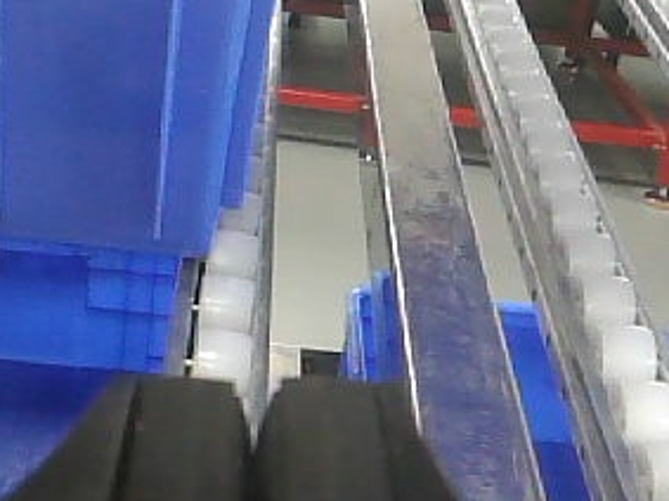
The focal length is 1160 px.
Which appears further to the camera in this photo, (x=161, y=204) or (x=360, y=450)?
(x=161, y=204)

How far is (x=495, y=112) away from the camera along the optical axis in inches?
28.29

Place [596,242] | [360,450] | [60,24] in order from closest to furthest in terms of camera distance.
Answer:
[360,450] < [60,24] < [596,242]

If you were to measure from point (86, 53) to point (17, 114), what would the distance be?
3.9cm

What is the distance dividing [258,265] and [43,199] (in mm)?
100

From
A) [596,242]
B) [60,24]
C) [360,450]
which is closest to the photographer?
[360,450]

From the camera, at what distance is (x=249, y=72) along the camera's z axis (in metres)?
0.422

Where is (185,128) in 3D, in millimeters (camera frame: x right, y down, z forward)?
(-53, -44, 418)

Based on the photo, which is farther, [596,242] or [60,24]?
[596,242]

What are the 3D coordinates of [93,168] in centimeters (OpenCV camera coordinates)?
(-9.0, -3.0, 43.3)

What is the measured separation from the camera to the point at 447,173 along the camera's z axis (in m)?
0.542

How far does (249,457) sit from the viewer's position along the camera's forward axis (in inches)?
4.16

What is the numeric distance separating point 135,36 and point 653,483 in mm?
234

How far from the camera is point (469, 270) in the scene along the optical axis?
467mm

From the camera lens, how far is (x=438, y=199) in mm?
512

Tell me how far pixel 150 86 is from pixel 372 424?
0.315m

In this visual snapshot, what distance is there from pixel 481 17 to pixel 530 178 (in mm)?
231

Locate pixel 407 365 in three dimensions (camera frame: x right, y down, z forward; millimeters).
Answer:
(25, 40, 419)

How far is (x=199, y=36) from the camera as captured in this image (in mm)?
393

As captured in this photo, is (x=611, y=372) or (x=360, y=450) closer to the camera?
(x=360, y=450)

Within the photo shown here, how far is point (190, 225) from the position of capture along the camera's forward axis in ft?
1.470

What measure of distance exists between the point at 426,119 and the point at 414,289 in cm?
16.1

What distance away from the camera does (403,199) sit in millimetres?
505
